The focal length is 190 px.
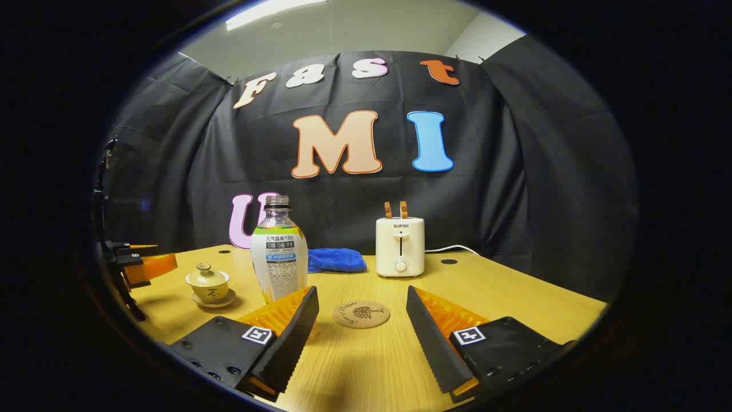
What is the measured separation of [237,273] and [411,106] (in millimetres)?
965

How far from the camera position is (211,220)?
0.868m

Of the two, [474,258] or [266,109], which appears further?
[266,109]

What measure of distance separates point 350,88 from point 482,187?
0.814m

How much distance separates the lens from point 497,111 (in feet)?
1.841

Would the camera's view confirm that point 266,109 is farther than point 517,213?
Yes

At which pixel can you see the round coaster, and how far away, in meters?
(361,315), 0.257 meters

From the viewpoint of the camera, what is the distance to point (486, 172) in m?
0.600

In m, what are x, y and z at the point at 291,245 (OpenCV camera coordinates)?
(-0.073, 0.039, 0.166)

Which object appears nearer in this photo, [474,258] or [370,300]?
[370,300]

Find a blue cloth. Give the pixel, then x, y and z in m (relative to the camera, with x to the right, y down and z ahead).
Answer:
(337, 260), at (-0.092, 0.180, 0.553)

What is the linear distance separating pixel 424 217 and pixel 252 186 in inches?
32.80

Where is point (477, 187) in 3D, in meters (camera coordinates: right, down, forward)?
(0.430, -0.100, 0.613)

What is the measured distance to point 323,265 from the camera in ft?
1.684

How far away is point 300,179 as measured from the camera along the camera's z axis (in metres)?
0.767

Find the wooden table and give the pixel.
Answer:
(514, 297)

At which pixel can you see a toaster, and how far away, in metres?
(400, 246), 0.434 metres

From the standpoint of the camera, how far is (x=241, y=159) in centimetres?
83.8

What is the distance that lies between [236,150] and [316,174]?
2.048 feet

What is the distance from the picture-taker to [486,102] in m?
0.572

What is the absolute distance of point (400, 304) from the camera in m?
0.296
